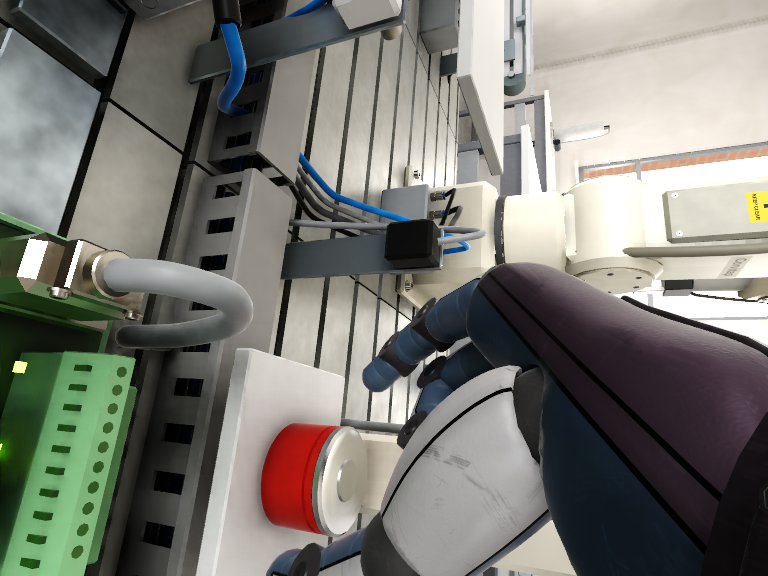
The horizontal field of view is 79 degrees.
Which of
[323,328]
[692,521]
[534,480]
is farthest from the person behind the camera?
[323,328]

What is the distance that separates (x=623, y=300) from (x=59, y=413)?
141 millimetres

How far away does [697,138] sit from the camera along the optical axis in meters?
3.845

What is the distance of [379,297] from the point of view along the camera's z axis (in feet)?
1.524

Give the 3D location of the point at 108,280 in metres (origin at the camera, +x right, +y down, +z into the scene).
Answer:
(-0.070, -0.002, 0.119)

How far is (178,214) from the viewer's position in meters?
0.238

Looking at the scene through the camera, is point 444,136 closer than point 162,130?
No

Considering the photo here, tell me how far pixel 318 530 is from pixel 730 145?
184.28 inches

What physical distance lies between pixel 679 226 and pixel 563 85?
467.3 centimetres

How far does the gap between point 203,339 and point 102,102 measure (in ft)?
0.401

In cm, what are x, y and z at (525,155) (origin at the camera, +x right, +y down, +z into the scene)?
(53.1, -49.8, 175.9)

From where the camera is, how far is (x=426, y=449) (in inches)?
3.13

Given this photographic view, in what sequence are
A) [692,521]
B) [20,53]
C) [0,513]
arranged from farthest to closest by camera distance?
[20,53] → [0,513] → [692,521]

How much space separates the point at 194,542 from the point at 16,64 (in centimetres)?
19.0

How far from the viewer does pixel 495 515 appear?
2.85 inches

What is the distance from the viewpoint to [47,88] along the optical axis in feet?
0.565

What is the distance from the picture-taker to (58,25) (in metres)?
0.177

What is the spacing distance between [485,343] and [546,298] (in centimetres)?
1.7

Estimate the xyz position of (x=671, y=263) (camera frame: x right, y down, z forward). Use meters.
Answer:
(0.281, -0.024, 0.458)

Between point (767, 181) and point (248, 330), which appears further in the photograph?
point (767, 181)

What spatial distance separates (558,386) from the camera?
0.224 feet

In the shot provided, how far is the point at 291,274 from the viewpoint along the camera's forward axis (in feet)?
0.938

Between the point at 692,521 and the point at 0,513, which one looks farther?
the point at 0,513
